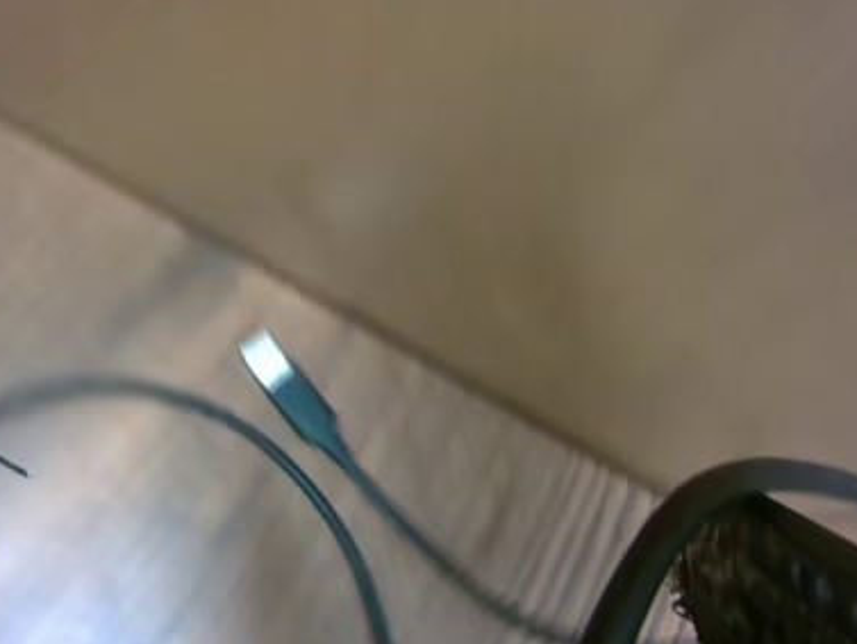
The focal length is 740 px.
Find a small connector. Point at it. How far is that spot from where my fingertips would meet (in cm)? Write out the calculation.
Where the fingertips would meet: pixel (327, 509), depth: about 9.5 cm
Small connector: pixel (294, 392), depth: about 25.3 cm
Forward = object depth - fingertip depth = 25.3 - 9.5 = 15.8 cm
Right of the fingertips: about -1.2 cm
Down from the fingertips: about 1.8 cm
Distance = sqrt(forward^2 + right^2 + down^2) = sqrt(15.8^2 + (-1.2)^2 + 1.8^2) = 15.9 cm
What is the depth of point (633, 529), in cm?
24.5
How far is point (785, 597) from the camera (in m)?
0.074
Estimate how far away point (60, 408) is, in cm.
24.3
